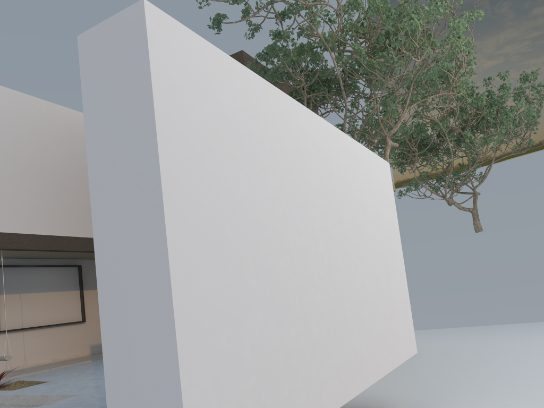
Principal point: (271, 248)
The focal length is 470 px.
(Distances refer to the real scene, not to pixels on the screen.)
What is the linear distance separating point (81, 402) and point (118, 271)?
8.59 ft

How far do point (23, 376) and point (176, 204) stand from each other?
632 centimetres

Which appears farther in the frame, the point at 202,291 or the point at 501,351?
the point at 501,351

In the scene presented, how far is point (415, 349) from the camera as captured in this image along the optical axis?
221 inches

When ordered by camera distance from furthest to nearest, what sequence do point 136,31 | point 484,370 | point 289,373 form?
point 484,370, point 289,373, point 136,31

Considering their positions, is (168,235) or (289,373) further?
(289,373)

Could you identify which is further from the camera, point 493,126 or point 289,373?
point 493,126

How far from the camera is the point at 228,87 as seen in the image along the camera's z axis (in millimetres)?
2800

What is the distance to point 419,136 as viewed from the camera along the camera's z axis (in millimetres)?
12378

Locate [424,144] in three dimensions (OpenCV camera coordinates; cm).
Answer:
(460, -313, 1412)

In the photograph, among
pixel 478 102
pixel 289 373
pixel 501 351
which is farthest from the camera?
pixel 478 102

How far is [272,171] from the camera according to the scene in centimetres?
313

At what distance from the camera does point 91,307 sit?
35.4 ft

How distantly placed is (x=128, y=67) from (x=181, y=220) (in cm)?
80

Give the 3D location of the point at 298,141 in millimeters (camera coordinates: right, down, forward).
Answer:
(200, -812, 3567)

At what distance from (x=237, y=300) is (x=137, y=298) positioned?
56cm

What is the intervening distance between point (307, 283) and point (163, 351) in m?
1.44

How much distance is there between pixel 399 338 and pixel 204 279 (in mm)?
3373

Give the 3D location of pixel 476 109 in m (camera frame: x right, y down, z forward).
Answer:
(5.58, -3.79, 12.77)

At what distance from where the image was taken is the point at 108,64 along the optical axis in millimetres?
2359

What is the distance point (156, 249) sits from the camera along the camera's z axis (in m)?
2.16

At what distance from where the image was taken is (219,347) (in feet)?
7.68

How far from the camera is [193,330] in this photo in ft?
7.19
